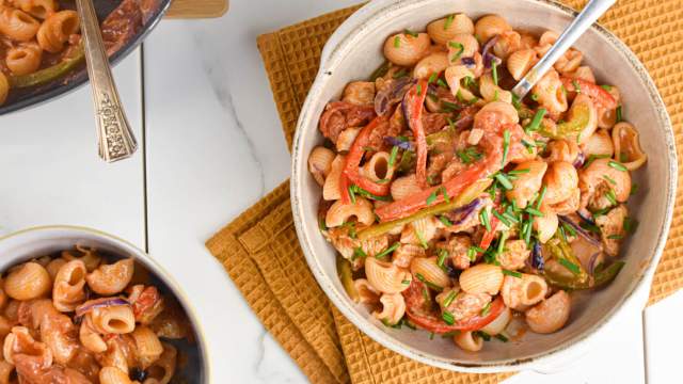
<question>Would you mind estimating how wide the red bell pepper strip near (x=417, y=127) is? Measure in inches.</question>
<answer>about 0.3 inches</answer>
<question>Longest side of the green bell pepper strip near (x=429, y=210) — how long? Measure in inches.</question>
<answer>about 3.1 inches</answer>
<question>How long is the red bell pepper strip near (x=417, y=127), measured along its longest visible side? Measure in inches.</question>
<answer>about 2.2 inches</answer>
